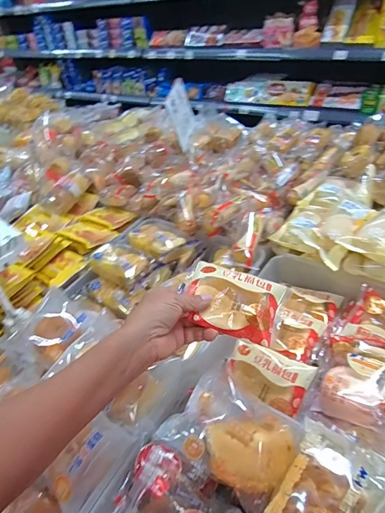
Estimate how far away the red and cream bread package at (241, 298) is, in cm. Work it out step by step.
Endpoints: (184, 287), (276, 314)
Real size ~ 11.1 cm
Size in pixels = sqrt((276 - 184)**2 + (314 - 287)**2) = 96 px
Focal length ~ 350 px
Depth = focal length * real size / size in pixels = 350 * 11.1 / 96 = 40.5 cm
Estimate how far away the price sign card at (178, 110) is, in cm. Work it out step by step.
Endpoints: (178, 78), (185, 152)
Real size ~ 15.3 cm
Size in pixels = sqrt((185 - 178)**2 + (152 - 78)**2) = 74 px
Depth = focal length * real size / size in pixels = 350 * 15.3 / 74 = 72.4 cm
